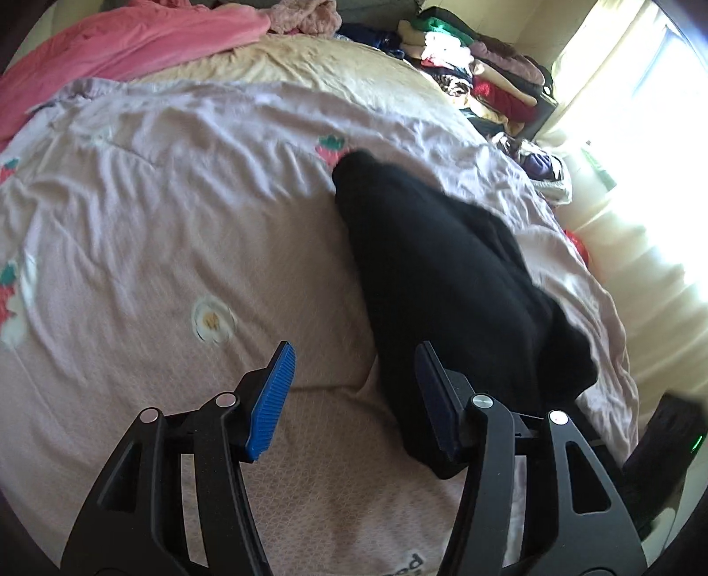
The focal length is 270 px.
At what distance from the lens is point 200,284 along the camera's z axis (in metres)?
0.170

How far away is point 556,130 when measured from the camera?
112.4 centimetres

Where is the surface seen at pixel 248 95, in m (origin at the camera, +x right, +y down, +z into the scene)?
(-0.153, -0.273, 0.308)

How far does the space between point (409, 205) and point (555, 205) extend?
139.6 cm

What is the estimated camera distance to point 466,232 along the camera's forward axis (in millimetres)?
216

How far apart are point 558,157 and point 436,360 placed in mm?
1725

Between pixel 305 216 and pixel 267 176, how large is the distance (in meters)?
0.061

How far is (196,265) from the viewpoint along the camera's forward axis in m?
0.175

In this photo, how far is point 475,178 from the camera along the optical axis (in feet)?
1.295

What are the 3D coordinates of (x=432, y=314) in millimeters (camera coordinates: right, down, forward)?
(48, 19, 161)

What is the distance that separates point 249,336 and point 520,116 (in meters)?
1.836

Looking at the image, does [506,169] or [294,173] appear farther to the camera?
[506,169]

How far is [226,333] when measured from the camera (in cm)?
16.0

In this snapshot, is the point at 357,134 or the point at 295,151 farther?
the point at 357,134

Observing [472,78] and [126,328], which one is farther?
[472,78]

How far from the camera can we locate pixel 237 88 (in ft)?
1.029

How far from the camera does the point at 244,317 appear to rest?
171 mm
